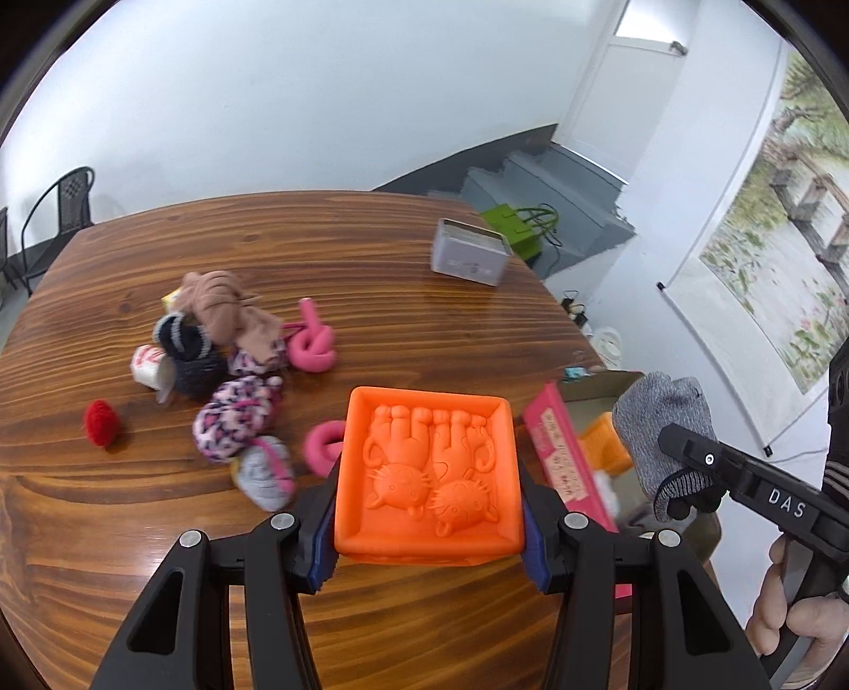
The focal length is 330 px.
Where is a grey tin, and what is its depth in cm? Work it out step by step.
Position in the image: (470, 252)
Edges: (432, 243), (508, 262)
Apparent size = sqrt((508 - 432)^2 + (262 - 243)^2) = 78 px
True size ≈ 11.5 cm
Distance from the camera = focal length * true size / apparent size = 330 * 11.5 / 78 = 48.7 cm
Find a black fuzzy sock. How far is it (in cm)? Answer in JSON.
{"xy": [183, 345], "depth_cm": 22.3}
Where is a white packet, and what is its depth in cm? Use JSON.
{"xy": [149, 364], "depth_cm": 21.7}
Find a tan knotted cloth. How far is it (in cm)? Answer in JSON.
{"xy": [223, 303], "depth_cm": 23.4}
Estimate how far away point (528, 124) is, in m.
1.481
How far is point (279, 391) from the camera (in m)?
0.280
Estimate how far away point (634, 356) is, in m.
1.219
